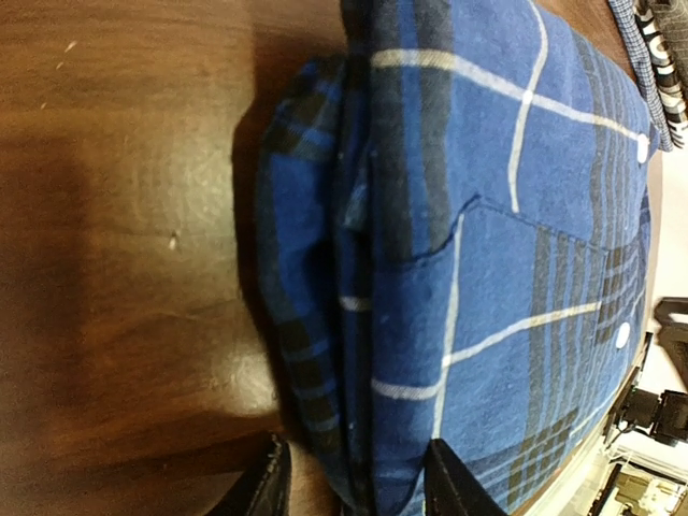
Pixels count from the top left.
What is the distance between the camera and the spot at pixel (503, 33)?
Options: 10 inches | 3 inches | 5 inches | 1 inch
3 inches
distance from camera to the spot at pixel (171, 271)?
Options: 1 inch | 3 inches | 4 inches | 2 inches
3 inches
Camera distance of the spot at pixel (409, 428)?
Options: 2 inches | 3 inches
3 inches
Please estimate how far the spot at pixel (147, 162) lies from the spot at pixel (384, 251). Round it.
2 inches
